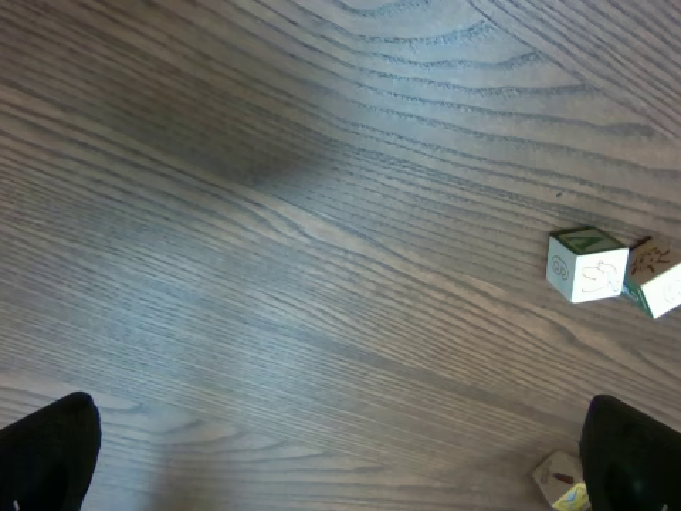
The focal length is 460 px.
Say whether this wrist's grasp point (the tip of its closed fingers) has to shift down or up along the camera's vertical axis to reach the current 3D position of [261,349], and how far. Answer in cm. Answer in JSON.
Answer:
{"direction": "down", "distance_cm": 2.4}

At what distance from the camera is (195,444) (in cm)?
31.2

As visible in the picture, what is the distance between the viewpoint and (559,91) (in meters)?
0.236

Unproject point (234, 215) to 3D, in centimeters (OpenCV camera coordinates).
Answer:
(-5.6, -2.1, 24.3)

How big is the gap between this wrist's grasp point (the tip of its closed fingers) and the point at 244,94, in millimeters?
170

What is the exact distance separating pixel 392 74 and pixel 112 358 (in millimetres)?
225

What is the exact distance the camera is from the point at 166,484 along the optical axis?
326 mm

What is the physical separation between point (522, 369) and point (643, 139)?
0.530 feet

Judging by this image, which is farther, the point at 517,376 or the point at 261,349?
the point at 517,376

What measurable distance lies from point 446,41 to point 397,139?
5.0 cm

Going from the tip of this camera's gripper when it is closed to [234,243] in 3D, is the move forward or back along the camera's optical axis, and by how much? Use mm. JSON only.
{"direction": "forward", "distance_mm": 155}

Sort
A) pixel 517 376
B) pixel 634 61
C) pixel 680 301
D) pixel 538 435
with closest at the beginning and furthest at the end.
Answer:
pixel 634 61 → pixel 680 301 → pixel 517 376 → pixel 538 435

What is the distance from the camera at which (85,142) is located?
217 mm

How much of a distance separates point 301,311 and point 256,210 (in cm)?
6.9

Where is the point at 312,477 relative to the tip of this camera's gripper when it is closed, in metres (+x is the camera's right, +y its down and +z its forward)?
(-0.018, 0.131, 0.246)

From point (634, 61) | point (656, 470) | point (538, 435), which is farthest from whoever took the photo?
point (538, 435)

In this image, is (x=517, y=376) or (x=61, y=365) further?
(x=517, y=376)

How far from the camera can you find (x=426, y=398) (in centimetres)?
31.9

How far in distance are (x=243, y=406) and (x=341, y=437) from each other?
7.5 centimetres

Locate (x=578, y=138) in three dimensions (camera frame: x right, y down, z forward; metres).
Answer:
(0.128, -0.063, 0.249)

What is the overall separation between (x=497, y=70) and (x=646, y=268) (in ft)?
0.479

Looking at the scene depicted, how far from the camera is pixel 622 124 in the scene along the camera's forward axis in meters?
0.248

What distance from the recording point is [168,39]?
202 millimetres

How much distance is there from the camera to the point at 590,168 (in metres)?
0.257

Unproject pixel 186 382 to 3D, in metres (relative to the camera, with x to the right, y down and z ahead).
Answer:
(-0.097, 0.080, 0.287)

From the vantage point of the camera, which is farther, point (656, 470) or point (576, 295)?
point (576, 295)

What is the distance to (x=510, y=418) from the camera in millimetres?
339
